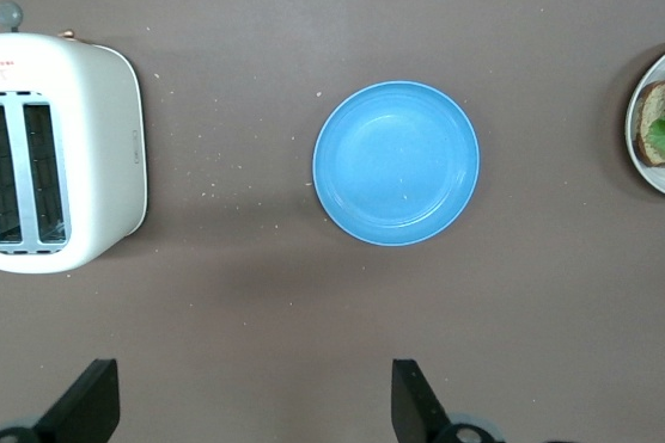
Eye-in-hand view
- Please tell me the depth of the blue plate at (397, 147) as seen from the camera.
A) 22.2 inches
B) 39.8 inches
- A)
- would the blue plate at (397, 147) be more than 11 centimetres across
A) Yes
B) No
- A)
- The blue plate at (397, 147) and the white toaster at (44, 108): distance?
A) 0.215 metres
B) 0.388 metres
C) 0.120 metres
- B)
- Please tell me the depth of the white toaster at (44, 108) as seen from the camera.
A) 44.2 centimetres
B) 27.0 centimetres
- A)
